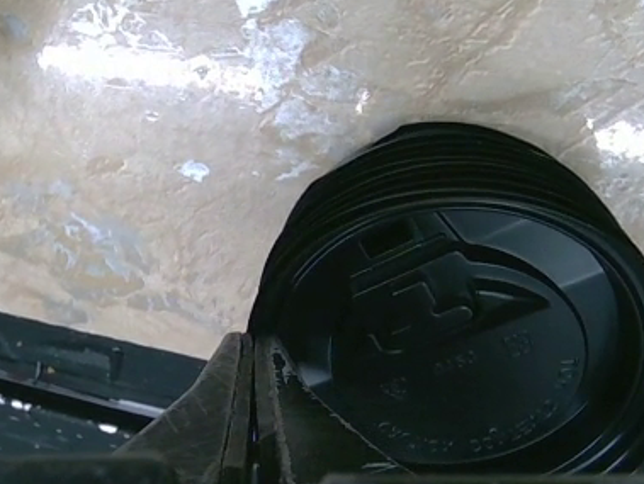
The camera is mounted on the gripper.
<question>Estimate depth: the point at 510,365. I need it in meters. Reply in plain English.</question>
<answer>I'd say 0.170 meters.</answer>
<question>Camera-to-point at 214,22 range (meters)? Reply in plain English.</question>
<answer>0.185 meters or so.</answer>
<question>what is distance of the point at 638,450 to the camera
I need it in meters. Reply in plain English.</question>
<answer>About 0.172 meters.</answer>
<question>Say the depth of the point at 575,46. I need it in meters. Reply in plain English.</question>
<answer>About 0.170 meters from the camera.</answer>
